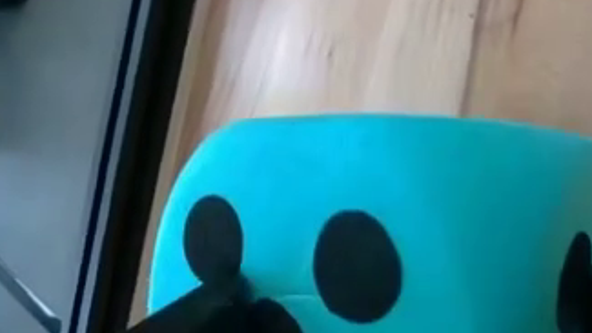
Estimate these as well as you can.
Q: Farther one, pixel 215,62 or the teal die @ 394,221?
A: Pixel 215,62
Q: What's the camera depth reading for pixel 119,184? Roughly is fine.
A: 10 in
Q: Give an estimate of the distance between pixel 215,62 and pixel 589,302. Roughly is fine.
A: 6 in
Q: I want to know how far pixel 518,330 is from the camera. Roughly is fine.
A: 3 in
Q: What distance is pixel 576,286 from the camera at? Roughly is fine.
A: 3 in
